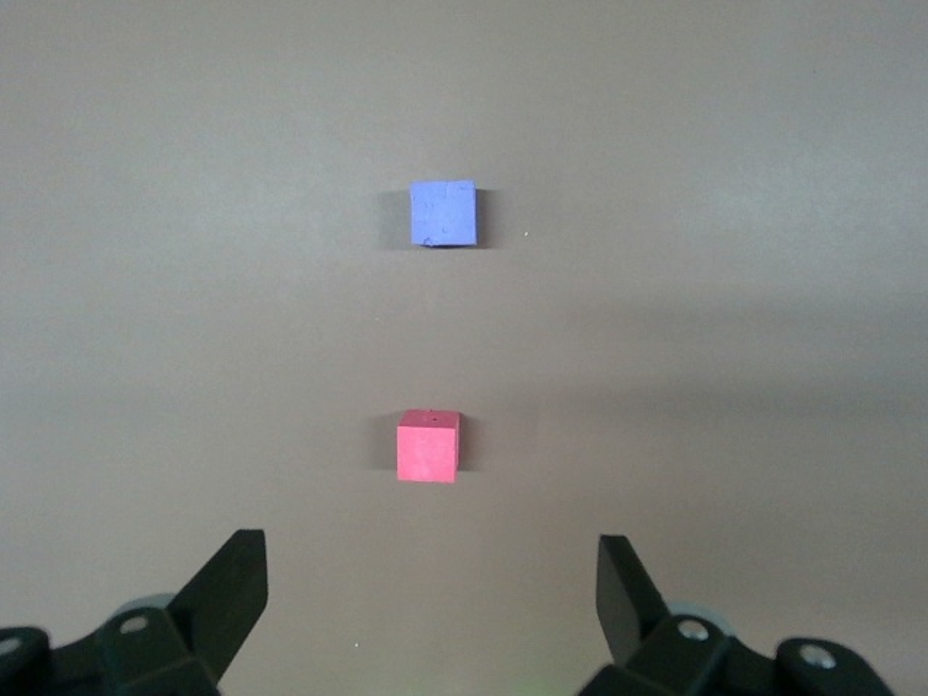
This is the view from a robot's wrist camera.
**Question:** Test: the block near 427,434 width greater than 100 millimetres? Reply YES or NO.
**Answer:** NO.

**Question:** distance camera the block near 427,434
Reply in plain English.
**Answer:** The depth of the block near 427,434 is 22.7 inches.

